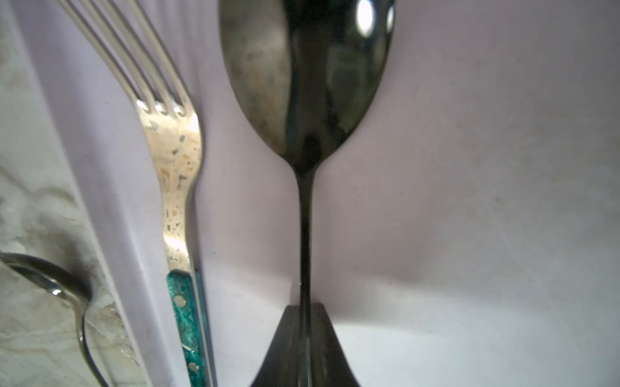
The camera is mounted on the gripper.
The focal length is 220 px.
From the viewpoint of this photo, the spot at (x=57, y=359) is 18.4cm away.
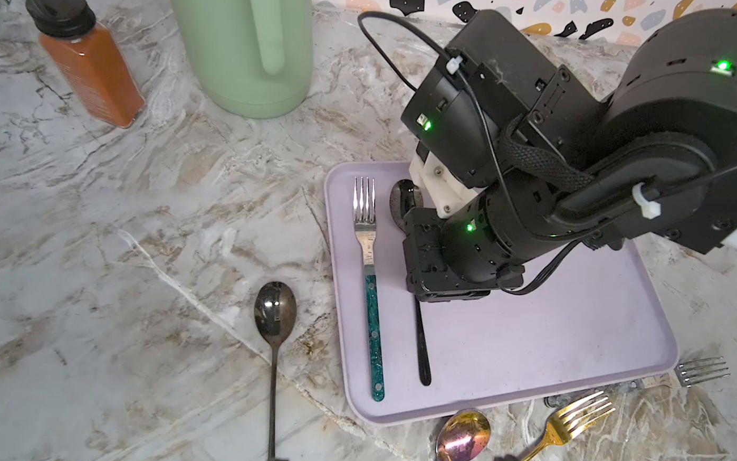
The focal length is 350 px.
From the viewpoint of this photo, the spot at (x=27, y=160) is 37.8cm away.
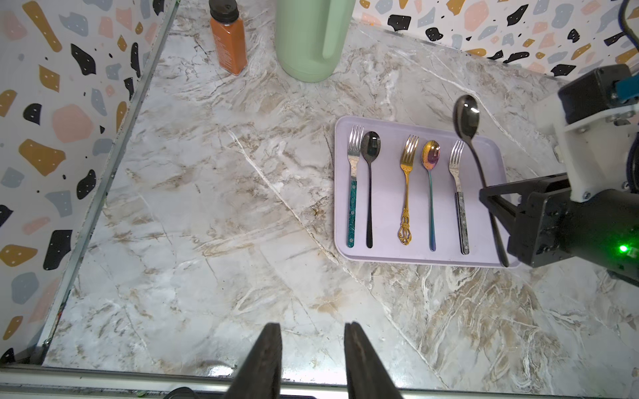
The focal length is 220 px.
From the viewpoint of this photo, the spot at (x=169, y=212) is 35.0cm away.
